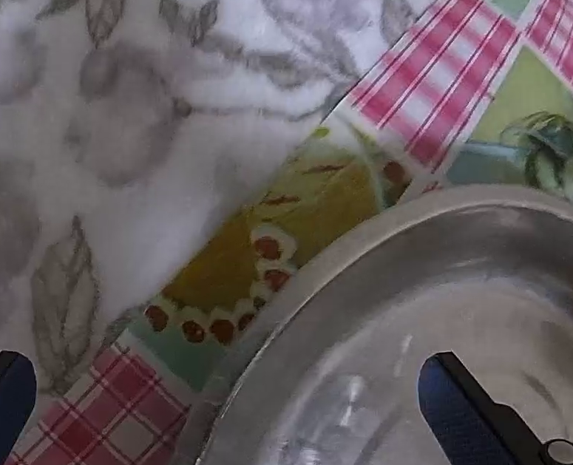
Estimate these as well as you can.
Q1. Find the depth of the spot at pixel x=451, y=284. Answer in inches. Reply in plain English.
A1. The spot at pixel x=451, y=284 lies at roughly 6.2 in from the camera.

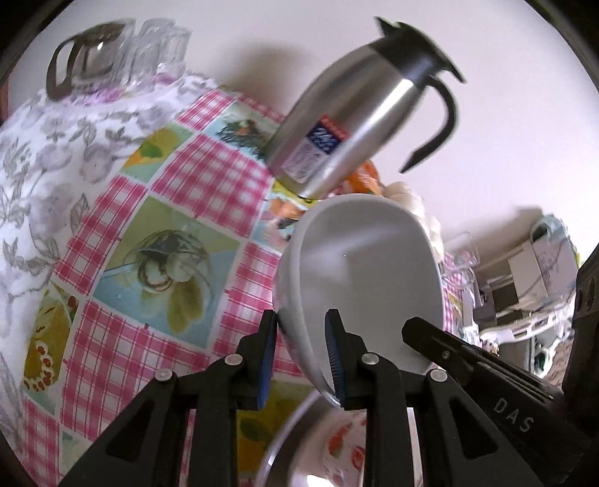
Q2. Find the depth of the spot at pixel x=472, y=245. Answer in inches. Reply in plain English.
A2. The spot at pixel x=472, y=245 lies at roughly 16.5 in from the camera.

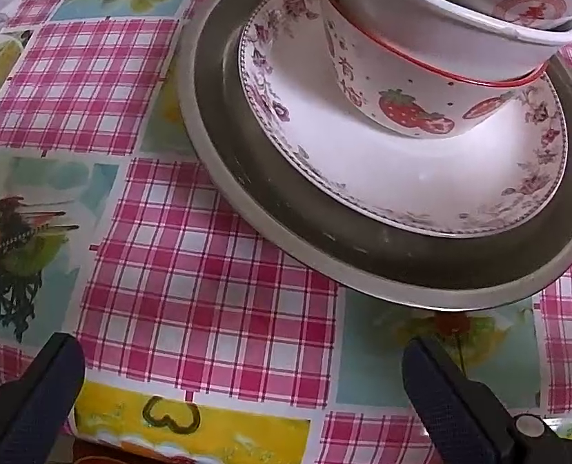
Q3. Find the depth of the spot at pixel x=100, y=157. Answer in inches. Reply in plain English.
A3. The spot at pixel x=100, y=157 lies at roughly 9.1 in from the camera.

